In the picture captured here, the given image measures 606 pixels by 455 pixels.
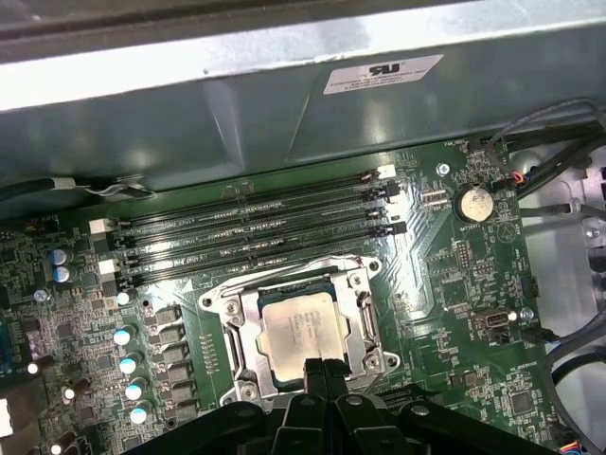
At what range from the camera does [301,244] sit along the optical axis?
208mm

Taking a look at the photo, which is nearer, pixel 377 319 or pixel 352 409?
pixel 352 409

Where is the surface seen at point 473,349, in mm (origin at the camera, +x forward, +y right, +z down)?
(221, 102, 69)

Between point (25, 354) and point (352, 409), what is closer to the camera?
point (352, 409)

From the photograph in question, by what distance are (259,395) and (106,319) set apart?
91 millimetres

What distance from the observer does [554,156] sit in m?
0.236

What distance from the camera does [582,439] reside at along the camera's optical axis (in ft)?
0.708

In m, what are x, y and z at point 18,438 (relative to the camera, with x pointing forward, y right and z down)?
(0.177, -0.134, 0.098)

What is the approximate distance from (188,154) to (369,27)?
106 mm

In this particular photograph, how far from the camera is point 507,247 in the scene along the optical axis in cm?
22.4

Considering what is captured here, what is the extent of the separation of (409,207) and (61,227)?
0.190 m

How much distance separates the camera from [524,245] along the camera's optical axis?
0.738 ft

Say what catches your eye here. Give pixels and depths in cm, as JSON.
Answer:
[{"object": "cpu cover", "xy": [364, 326], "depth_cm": 20.7}]

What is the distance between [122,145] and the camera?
12.3 centimetres

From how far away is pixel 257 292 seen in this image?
200 millimetres

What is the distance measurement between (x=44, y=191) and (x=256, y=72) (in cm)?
13.2

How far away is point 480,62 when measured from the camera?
0.105m
